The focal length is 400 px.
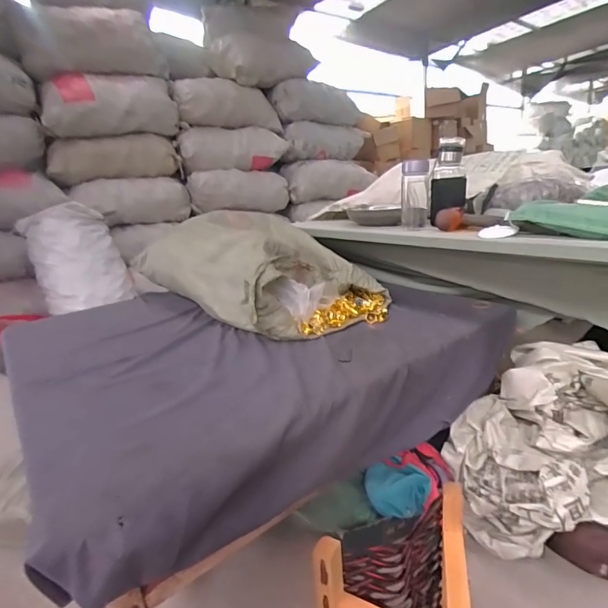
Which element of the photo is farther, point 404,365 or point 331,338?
point 331,338

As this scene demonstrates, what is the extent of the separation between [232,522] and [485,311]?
71.2cm

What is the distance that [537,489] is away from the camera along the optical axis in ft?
2.578

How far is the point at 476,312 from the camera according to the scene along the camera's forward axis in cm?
92.8

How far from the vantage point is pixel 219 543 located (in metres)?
0.495

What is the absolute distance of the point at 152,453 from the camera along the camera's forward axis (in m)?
0.533

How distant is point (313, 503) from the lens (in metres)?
0.875

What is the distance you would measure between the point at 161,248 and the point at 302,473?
81.4 cm

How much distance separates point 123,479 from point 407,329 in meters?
0.610

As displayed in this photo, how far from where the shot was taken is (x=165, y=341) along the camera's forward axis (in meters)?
0.957

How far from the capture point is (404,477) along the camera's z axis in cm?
89.6

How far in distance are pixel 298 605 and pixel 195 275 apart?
765mm

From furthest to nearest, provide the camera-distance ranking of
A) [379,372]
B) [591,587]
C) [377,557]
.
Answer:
[591,587], [379,372], [377,557]

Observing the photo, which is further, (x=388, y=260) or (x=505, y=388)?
(x=388, y=260)

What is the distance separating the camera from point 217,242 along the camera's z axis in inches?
40.93

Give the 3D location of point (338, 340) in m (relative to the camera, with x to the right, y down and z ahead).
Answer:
(0.073, 0.076, 0.844)

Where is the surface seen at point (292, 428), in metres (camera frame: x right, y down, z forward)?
(-0.016, 0.177, 0.572)

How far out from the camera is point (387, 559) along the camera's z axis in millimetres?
602

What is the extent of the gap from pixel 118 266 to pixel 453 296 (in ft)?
6.864

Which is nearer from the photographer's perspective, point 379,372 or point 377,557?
point 377,557

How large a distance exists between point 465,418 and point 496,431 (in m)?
0.067

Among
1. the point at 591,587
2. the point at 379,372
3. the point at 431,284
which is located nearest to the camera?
the point at 379,372

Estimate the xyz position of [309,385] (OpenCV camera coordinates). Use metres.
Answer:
(0.010, 0.136, 0.670)
